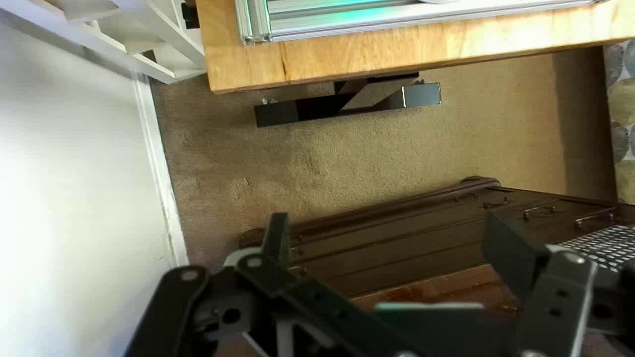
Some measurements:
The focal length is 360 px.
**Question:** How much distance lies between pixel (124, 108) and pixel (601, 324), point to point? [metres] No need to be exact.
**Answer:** 1.21

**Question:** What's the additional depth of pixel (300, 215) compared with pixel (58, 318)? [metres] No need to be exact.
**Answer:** 0.70

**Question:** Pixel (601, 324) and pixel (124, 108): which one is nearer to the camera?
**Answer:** pixel (601, 324)

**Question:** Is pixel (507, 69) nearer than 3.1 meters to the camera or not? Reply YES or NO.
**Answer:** YES

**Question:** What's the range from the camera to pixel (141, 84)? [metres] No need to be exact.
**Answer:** 1.22

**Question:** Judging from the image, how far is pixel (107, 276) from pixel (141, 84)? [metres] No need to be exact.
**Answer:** 0.68

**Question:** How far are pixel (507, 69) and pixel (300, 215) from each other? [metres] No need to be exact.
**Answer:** 0.93

